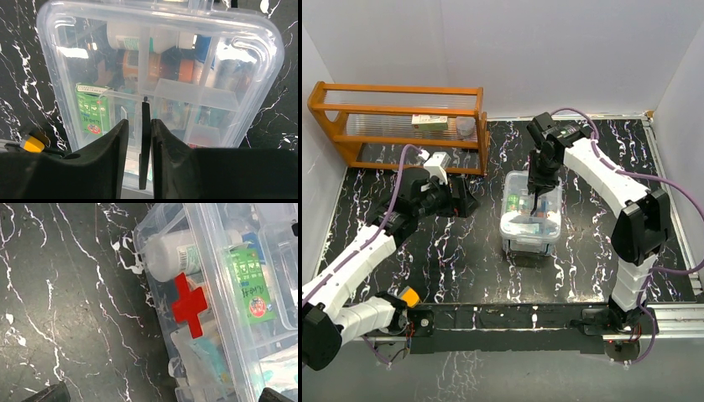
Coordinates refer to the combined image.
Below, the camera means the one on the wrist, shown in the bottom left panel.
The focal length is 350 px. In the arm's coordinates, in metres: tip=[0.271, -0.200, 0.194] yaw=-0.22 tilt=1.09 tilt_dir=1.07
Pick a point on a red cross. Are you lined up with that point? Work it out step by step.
Red cross: at (191, 306)
Spot straight below the gripper: (69, 398)
Error right in the image ≈ 0.082 m
Error up in the image ≈ 0.077 m
Image right, in the arm's axes = (cos(yaw), sin(yaw)) = (cos(-0.22), sin(-0.22)) = (0.976, -0.218)
Image up, in the arm's axes = (-sin(yaw), cos(yaw)) = (0.218, 0.976)
Move = error right · image right + error up · image up = 0.082 · (0.976, -0.218) + 0.077 · (0.218, 0.976) = (0.097, 0.057) m
New position = tip + move = (0.271, -0.200) + (0.097, 0.057) = (0.368, -0.143) m
Length of the move = √(0.097² + 0.057²) = 0.113 m
Lined up (within 0.02 m)? 0.113 ≥ 0.02, so no
